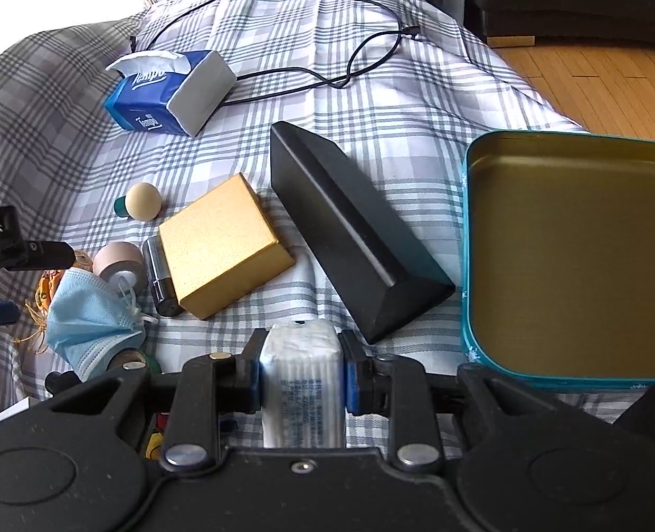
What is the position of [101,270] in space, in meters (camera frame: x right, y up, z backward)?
(-0.188, -0.006, -0.290)

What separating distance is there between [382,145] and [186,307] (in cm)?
21.4

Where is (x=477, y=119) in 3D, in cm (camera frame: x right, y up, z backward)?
(15.7, 14.9, -36.8)

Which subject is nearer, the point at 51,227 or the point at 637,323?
the point at 637,323

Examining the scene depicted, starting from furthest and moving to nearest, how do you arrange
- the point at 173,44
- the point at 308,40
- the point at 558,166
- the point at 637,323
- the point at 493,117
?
the point at 173,44, the point at 308,40, the point at 493,117, the point at 558,166, the point at 637,323

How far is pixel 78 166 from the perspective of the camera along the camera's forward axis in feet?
1.500

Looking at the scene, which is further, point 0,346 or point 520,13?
point 520,13

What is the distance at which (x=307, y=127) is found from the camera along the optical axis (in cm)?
37.0

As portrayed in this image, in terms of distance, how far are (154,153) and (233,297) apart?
0.254 metres

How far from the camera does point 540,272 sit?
0.254m

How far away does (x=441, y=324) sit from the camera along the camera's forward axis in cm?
24.8

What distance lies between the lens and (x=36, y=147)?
405 mm

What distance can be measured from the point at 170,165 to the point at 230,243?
189mm

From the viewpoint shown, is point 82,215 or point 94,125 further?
point 94,125

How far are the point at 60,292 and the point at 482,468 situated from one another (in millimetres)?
318

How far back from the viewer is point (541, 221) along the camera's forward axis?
0.895ft

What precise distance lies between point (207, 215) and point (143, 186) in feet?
0.344

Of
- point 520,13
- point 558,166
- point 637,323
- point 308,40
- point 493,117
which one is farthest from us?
point 520,13

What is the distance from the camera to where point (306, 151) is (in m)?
0.264

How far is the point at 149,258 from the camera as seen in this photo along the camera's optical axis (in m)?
0.311

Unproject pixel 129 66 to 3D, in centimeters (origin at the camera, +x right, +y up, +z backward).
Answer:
(-25.5, 25.7, -41.7)

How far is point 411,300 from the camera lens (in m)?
0.226

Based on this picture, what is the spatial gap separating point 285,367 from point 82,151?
1.740ft
